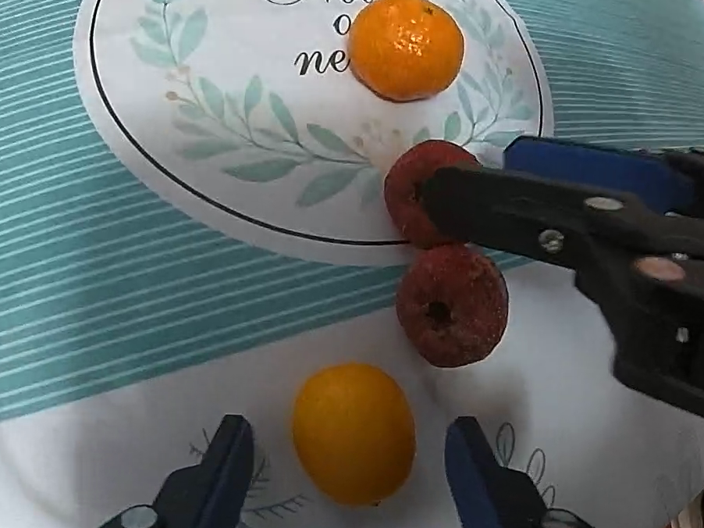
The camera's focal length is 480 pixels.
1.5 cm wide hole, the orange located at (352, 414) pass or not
nope
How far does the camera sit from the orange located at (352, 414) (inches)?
4.3 in
